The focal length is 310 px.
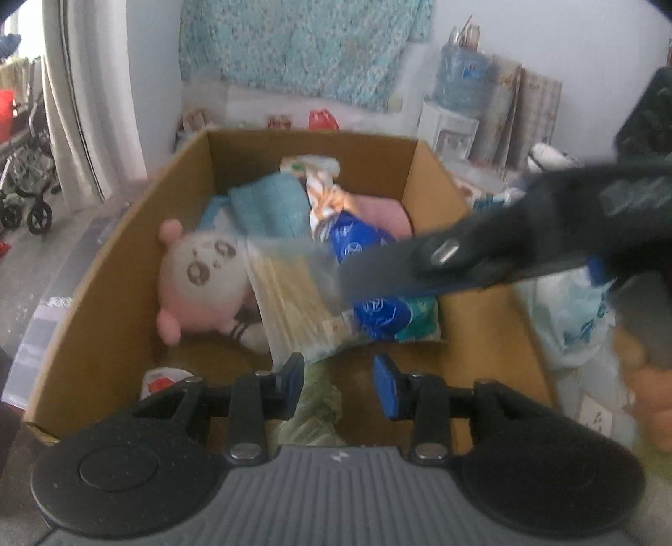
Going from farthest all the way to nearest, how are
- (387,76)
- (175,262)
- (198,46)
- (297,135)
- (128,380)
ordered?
(387,76)
(198,46)
(297,135)
(175,262)
(128,380)

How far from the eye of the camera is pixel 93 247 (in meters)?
0.423

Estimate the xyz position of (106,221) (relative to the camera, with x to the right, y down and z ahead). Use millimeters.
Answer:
(-444, -121, 473)

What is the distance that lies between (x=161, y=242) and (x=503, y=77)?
1.900 m

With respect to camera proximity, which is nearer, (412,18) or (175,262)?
(175,262)

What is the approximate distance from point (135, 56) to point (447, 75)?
1.535 metres

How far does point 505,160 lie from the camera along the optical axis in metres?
1.712

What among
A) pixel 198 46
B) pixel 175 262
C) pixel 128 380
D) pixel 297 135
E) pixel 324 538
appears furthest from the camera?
pixel 198 46

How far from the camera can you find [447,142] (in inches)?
63.27

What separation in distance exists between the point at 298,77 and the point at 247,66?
299 mm

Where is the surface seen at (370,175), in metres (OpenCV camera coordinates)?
(0.042, -0.147, 0.405)

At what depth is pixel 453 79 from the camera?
1.333m

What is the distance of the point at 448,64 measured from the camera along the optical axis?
1291 millimetres

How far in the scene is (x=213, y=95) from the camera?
57.14 inches

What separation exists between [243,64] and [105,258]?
1693mm

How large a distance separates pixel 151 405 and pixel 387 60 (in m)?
1.894

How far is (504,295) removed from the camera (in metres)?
0.214

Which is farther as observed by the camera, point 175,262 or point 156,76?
point 156,76

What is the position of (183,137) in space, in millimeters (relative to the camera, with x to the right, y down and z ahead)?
(-837, -794, 1418)

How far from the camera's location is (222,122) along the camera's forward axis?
158.9 cm

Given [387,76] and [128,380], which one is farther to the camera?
[387,76]

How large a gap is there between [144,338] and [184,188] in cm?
17.0

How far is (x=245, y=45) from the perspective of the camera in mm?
1262
